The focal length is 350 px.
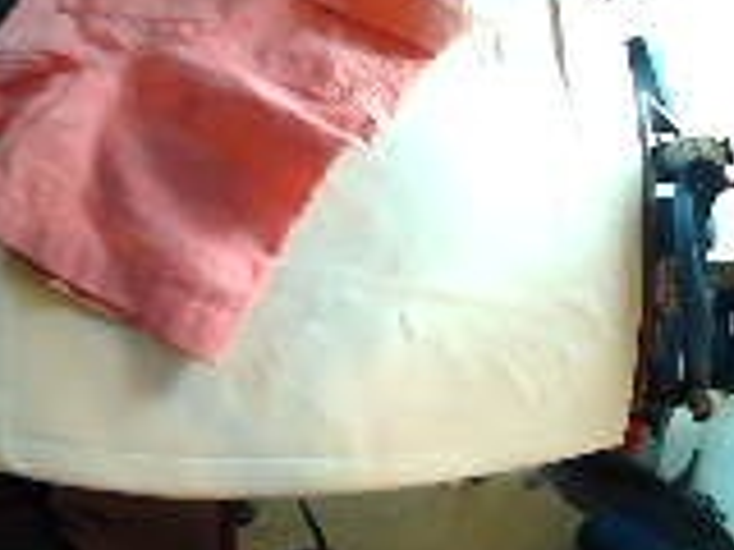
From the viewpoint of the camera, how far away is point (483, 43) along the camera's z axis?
10.29 inches

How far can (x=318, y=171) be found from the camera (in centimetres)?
18.8

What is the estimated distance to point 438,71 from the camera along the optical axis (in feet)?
0.774

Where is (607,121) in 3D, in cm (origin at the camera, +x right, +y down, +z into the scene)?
(29.4, -19.8, 36.1)

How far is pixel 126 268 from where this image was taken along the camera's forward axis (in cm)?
14.6

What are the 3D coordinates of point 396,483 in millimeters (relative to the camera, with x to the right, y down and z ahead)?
(17, 139, 213)

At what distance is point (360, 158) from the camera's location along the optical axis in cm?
20.6

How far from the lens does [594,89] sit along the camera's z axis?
0.350m

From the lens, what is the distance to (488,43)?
26.4 centimetres

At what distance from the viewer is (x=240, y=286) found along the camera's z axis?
172 mm

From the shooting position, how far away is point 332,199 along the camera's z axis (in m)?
0.198
